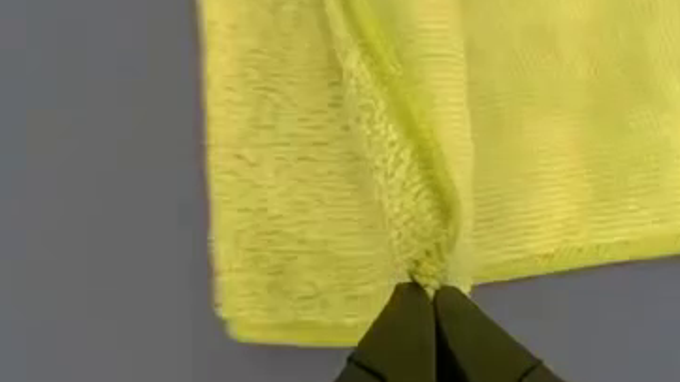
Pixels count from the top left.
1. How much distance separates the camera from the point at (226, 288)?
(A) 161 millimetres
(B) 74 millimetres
A
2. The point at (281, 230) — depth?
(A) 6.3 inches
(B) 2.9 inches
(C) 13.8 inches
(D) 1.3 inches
A
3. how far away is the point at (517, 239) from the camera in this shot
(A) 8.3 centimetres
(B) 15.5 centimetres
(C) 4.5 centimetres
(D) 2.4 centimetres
B
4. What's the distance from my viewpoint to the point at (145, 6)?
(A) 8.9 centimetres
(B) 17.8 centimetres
B
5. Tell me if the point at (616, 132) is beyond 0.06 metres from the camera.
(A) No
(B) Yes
B
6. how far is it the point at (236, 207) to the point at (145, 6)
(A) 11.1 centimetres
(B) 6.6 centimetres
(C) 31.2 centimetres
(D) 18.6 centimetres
B
